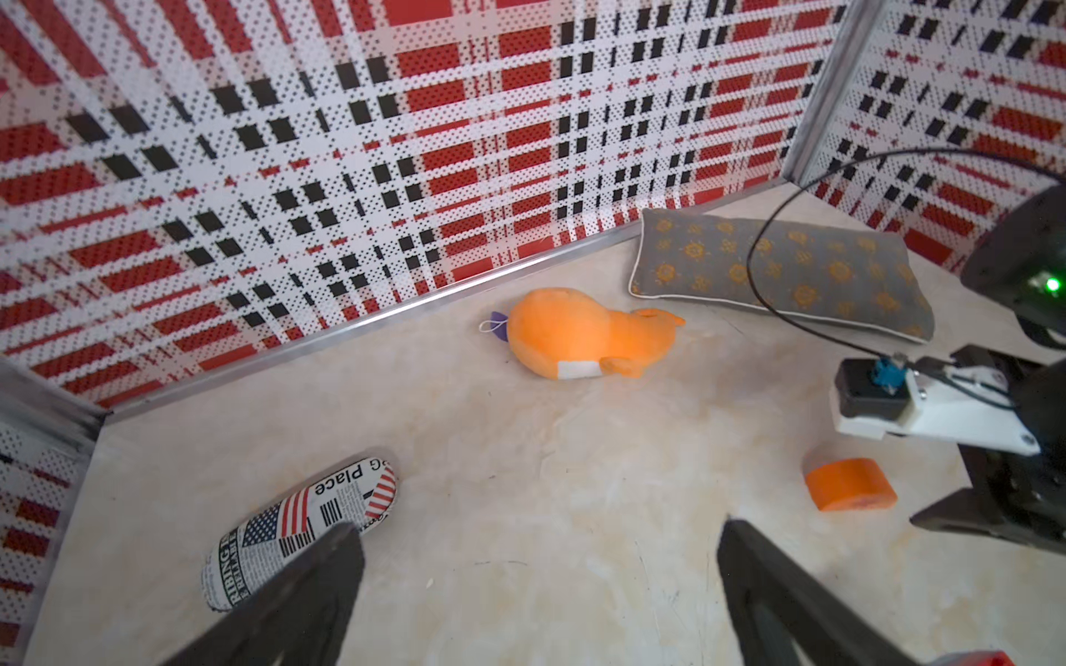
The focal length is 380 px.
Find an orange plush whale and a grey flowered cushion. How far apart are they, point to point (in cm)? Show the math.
Orange plush whale: at (572, 338), depth ≈ 39.8 cm
Grey flowered cushion: at (830, 273), depth ≈ 48.1 cm
Offset across the image ≈ 34.7 cm
Depth offset = 48.1 - 39.8 = 8.3 cm
Distance = sqrt(offset across the image^2 + depth offset^2) = sqrt(34.7^2 + 8.3^2) = 35.7 cm
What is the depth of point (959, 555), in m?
0.327
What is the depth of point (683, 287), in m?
0.509
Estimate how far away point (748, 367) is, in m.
0.459
